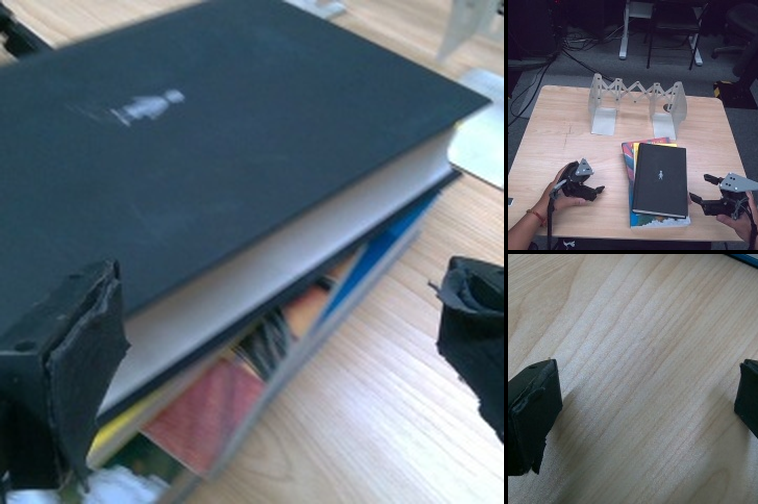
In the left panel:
Prompt: whats closer to the camera the spot at column 270, row 484 or the black book at column 114, row 179
Response: the black book at column 114, row 179

Prompt: What is the depth value of the colourful books at column 219, row 410? Say it as you would aloud.
Response: sixteen centimetres

Prompt: Tell me which of the spot at column 47, row 163 and the spot at column 351, row 276 is more distant from the lens.
Response: the spot at column 351, row 276

Prompt: Could you check which is nearer to the camera, the spot at column 14, row 294 or the spot at column 172, row 410?
Response: the spot at column 14, row 294

Prompt: What depth does the camera see the spot at column 351, row 202 at? Say it as you would aloud.
Response: sixteen centimetres

Prompt: How far does the spot at column 41, row 200 lie from the point of view of this shot? Say it as you would aloud.
Response: fourteen centimetres

Prompt: What's the distance between the colourful books at column 219, row 410 and the black book at column 114, row 179? Say it as you would aloud.
Response: nine centimetres

